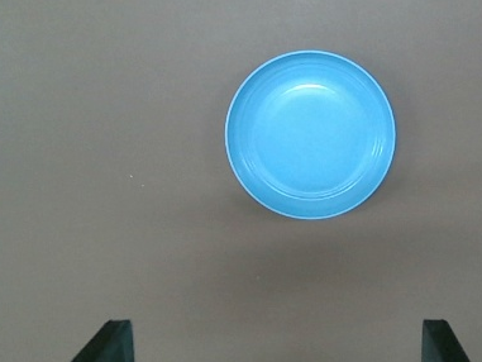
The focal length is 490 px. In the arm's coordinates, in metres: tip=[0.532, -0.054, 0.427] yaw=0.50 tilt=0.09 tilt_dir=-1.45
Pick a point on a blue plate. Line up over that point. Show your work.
Blue plate: pixel (310, 128)
Spot straight below the gripper: (313, 136)
Gap right in the picture ≈ -0.003 m
Gap up in the picture ≈ 0.009 m
Picture right, in the arm's axes = (cos(yaw), sin(yaw)) = (cos(0.50), sin(0.50)) = (0.878, 0.479)
Picture up, in the arm's axes = (-sin(yaw), cos(yaw)) = (-0.479, 0.878)
Move = gap right · picture right + gap up · picture up = -0.003 · (0.878, 0.479) + 0.009 · (-0.479, 0.878) = (-0.007, 0.006) m
Target = tip + move = (0.532, -0.054) + (-0.007, 0.006) = (0.525, -0.048) m
Length of the move = √((-0.007)² + 0.006²) = 0.009 m
Lined up already (within 0.02 m)? 0.009 < 0.02, so yes
